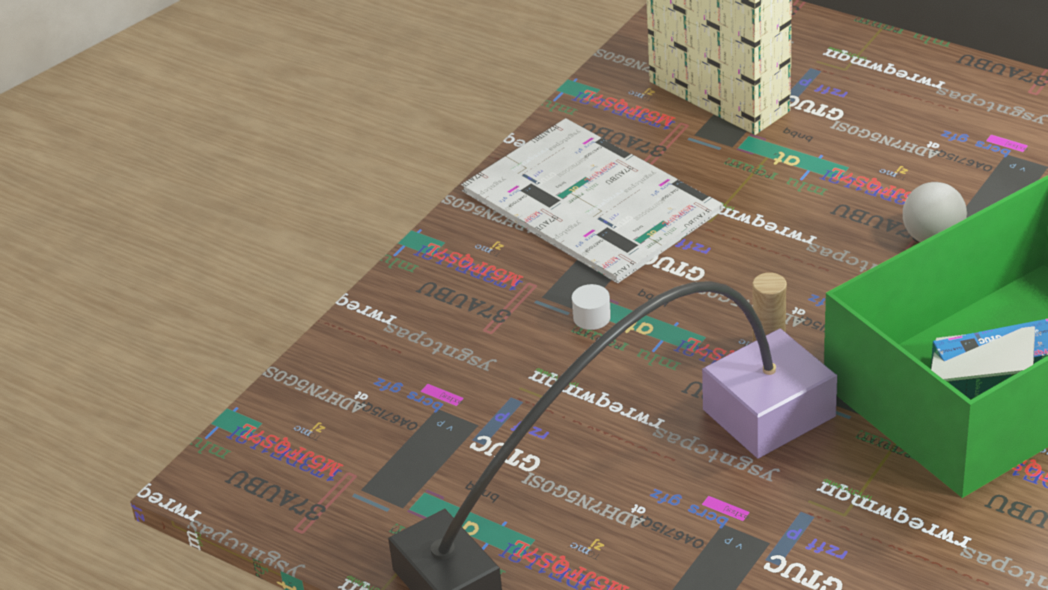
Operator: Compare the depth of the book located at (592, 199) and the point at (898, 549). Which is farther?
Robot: book located at (592, 199)
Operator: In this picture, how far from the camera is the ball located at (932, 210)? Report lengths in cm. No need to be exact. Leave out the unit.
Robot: 232
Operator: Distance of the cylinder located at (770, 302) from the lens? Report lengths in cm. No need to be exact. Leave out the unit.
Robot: 220
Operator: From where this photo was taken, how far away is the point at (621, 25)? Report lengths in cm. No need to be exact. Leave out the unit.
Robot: 434
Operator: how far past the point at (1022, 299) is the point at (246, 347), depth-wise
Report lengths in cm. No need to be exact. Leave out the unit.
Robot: 140
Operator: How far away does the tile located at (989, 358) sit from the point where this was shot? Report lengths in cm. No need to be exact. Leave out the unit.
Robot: 214
